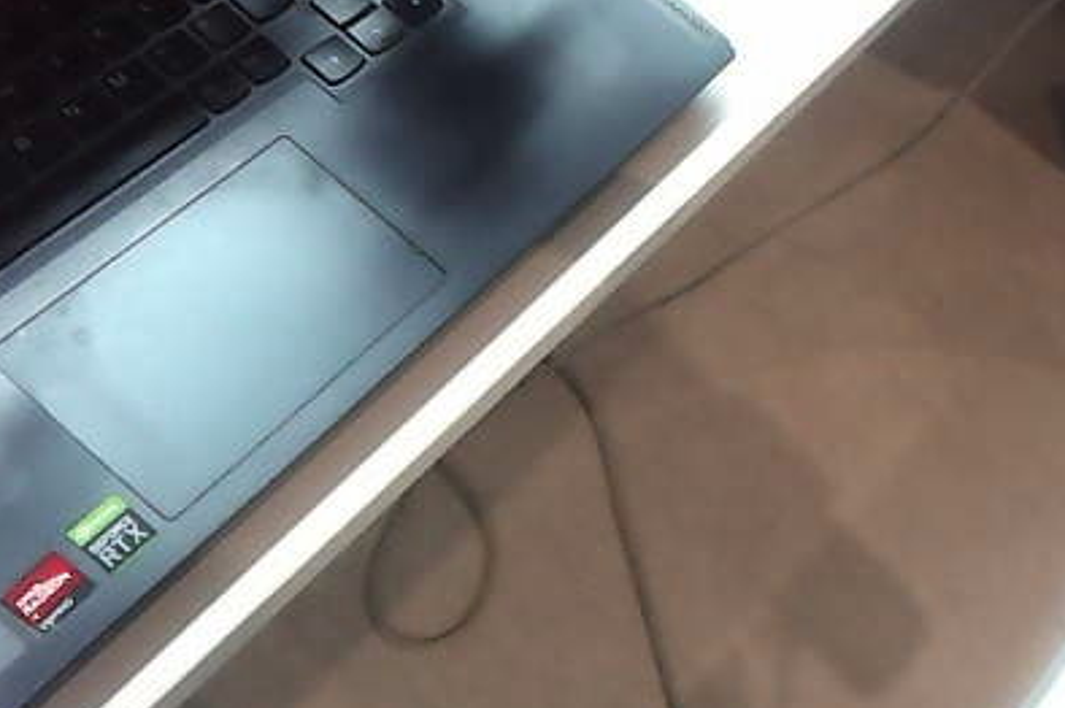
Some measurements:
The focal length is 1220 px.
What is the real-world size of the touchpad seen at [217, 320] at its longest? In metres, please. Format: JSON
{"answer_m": 0.12}
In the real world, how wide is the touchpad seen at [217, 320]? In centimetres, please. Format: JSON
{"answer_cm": 7}
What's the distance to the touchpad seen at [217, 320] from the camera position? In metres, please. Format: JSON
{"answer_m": 0.38}
